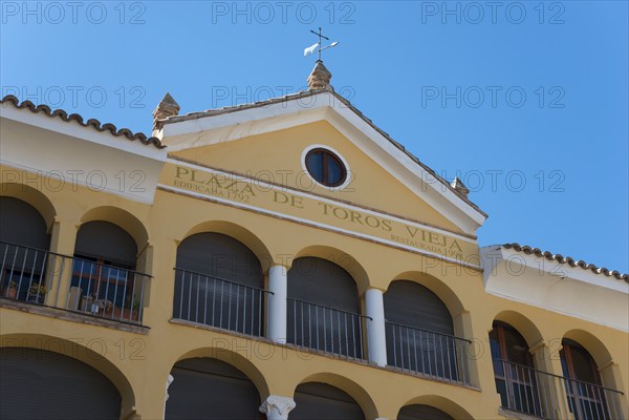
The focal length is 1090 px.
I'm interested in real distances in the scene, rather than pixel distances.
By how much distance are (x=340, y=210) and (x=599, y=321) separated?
6.00 metres

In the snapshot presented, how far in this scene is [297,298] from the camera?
19.8 metres

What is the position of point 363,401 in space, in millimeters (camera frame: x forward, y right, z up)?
(18969, 849, -3333)

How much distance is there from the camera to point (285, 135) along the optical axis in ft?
69.5

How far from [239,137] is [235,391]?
4985 millimetres

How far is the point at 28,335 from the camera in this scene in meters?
16.5

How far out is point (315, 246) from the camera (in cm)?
2006

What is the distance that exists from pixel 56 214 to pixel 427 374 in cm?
727

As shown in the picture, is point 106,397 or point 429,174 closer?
point 106,397

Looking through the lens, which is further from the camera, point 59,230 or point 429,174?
point 429,174

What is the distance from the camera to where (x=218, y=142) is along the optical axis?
20234mm

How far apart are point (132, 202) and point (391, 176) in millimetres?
5724

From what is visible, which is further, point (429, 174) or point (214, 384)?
point (429, 174)

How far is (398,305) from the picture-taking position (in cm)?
2086

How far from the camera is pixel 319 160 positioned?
21.4 meters

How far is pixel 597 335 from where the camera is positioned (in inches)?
872

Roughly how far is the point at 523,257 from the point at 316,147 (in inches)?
182

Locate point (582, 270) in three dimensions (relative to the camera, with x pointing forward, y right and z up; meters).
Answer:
(21.70, 5.34, -1.20)

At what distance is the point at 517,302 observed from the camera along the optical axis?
21.6m

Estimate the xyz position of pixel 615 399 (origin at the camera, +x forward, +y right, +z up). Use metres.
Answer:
(21.72, 6.01, -3.77)

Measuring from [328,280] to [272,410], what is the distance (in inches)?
130
